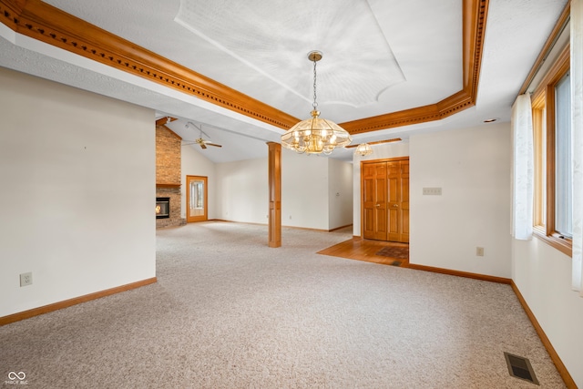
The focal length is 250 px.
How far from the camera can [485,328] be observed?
7.51 ft

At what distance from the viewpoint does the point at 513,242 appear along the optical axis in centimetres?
329

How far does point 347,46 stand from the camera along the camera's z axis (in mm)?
2340

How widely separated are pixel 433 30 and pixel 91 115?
11.9 ft

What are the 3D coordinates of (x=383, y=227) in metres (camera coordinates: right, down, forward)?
(2.40, 0.85, 6.43)

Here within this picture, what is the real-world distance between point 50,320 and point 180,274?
1530 mm

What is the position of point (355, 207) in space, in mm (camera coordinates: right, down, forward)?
(1797, 357, 6934)

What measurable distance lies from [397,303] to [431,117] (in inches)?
107

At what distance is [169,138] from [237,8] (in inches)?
345

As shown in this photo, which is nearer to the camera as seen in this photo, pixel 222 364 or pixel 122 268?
pixel 222 364

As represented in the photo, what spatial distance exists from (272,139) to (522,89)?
3554 mm

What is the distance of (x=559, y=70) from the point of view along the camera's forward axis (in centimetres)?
184

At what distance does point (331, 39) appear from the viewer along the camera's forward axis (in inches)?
87.8

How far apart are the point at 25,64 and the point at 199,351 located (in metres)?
2.78

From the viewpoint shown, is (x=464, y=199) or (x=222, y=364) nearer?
(x=222, y=364)

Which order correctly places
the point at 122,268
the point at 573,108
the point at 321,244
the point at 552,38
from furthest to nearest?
the point at 321,244 > the point at 122,268 > the point at 552,38 > the point at 573,108

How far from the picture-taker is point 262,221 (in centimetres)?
975

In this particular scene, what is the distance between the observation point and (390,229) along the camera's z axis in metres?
6.34

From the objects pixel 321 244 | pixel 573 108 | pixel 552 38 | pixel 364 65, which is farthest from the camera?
pixel 321 244

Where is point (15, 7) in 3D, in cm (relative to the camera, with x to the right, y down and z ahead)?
(-194, -131, 173)

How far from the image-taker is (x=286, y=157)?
8.76 metres

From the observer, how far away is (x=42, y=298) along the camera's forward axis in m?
2.56

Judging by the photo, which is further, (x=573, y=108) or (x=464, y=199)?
(x=464, y=199)
